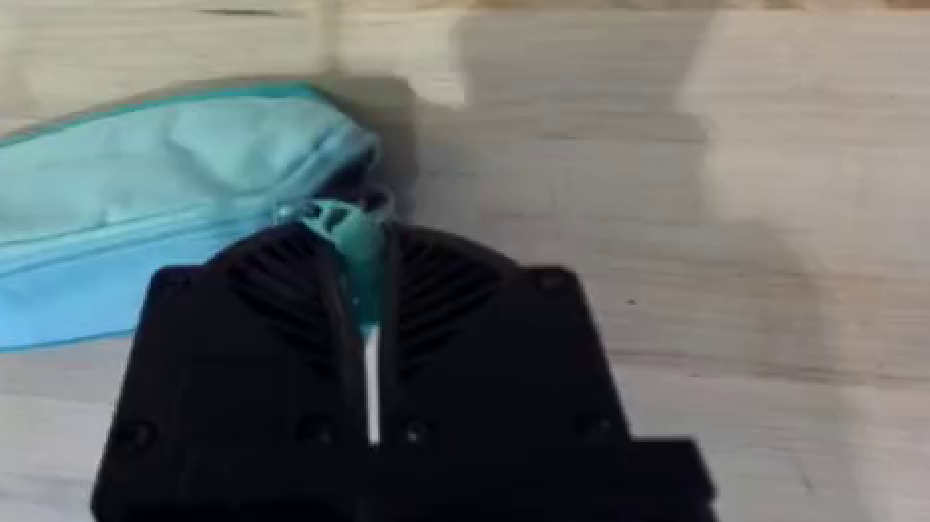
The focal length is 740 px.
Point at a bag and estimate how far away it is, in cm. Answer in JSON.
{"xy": [91, 235], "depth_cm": 23.5}
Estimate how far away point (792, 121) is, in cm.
25.3
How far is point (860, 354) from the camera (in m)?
0.270
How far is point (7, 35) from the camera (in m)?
0.304
